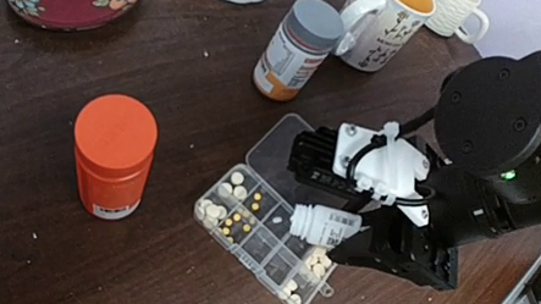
[request] If the robot clears objects from left to right in the image, which does it pick first, the grey-capped bottle located at (296, 45) or the mug?
[reply] the grey-capped bottle
[request] Ranking the objects by how close they appear to the image's bottom edge, closest first, does the mug rank above the orange-red bottle located at (115, 153)?
[reply] no
[request] Suppose someone insists the orange-red bottle located at (115, 153) is not farther from the camera than the mug. Are they wrong or right?
[reply] right
[request] Trimming the picture from its left side, which would disappear sooner: the grey-capped bottle located at (296, 45) or the orange-red bottle located at (115, 153)?
[reply] the orange-red bottle
[request] If a point cloud filter discards everything nearer than a cutoff distance, which of the orange-red bottle located at (115, 153) or the mug could survive while the other is cut?
[reply] the mug
[request] Trimming a strip off just one side edge, which side, left or right, would you crop to cut out the mug but keep the orange-red bottle located at (115, 153)?
[reply] right
